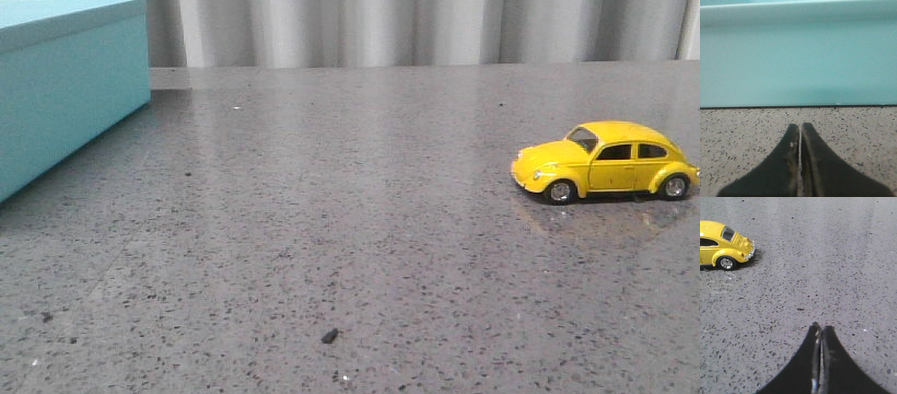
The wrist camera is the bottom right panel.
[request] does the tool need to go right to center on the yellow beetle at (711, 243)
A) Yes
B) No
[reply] B
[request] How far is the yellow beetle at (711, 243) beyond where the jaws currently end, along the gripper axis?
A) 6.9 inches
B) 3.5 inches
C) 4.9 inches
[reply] C
